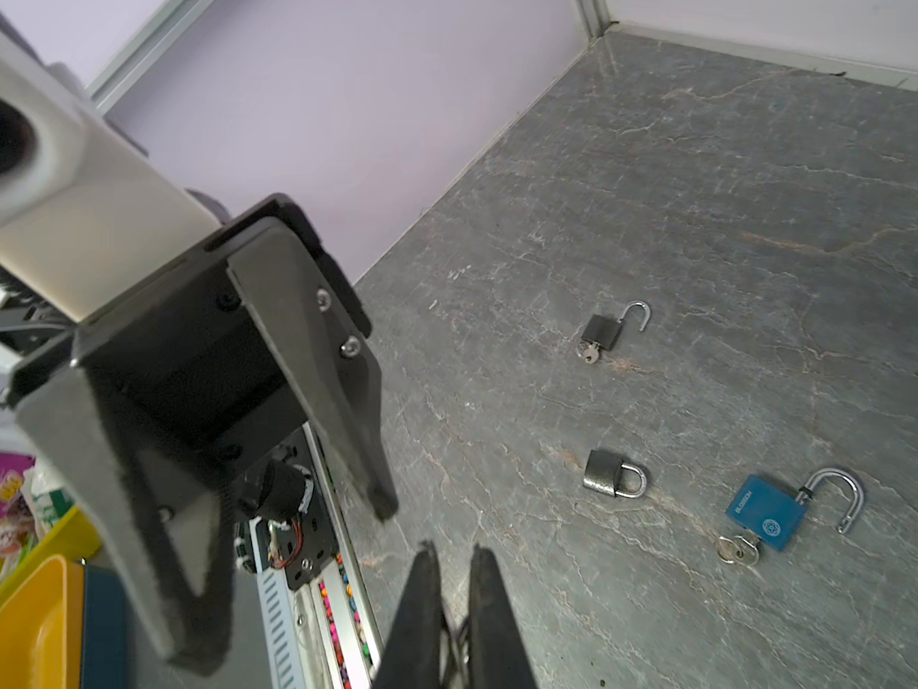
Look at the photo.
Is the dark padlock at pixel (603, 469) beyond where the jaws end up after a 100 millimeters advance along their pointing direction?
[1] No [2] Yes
2
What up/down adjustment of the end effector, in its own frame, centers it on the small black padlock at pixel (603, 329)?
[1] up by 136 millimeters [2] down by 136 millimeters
2
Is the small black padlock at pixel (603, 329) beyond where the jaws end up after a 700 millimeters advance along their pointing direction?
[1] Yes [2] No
2
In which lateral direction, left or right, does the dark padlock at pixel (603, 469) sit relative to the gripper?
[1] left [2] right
2
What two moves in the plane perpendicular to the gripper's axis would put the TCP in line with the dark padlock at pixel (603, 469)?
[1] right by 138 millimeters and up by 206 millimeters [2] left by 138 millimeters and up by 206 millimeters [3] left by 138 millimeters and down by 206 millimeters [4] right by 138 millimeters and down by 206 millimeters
4
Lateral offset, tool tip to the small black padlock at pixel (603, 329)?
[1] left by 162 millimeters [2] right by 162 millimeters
2
